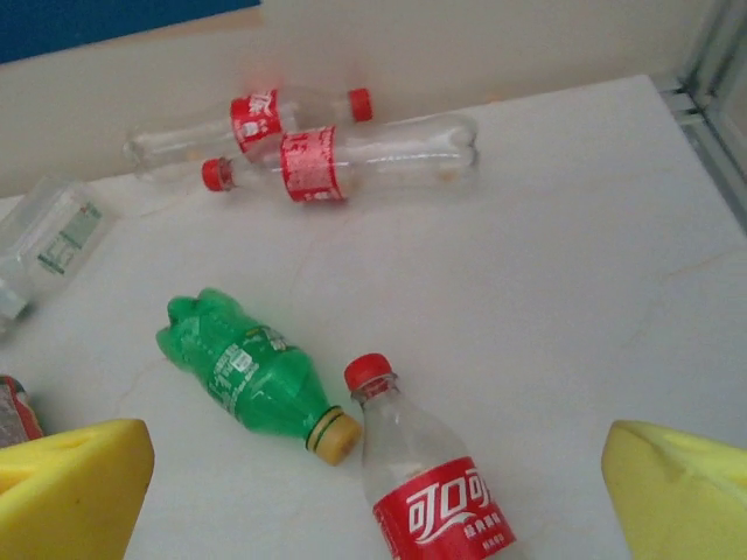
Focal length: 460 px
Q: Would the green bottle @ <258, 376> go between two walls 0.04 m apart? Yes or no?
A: No
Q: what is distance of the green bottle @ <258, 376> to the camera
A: Relative to the camera, the green bottle @ <258, 376> sits at a depth of 27.8 cm.
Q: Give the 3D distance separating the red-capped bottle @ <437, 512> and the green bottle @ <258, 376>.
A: Measured in 3D, the distance from the red-capped bottle @ <437, 512> to the green bottle @ <258, 376> is 12.7 cm.
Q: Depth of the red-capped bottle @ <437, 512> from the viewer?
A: From where the picture was taken, the red-capped bottle @ <437, 512> is about 22.5 cm away.
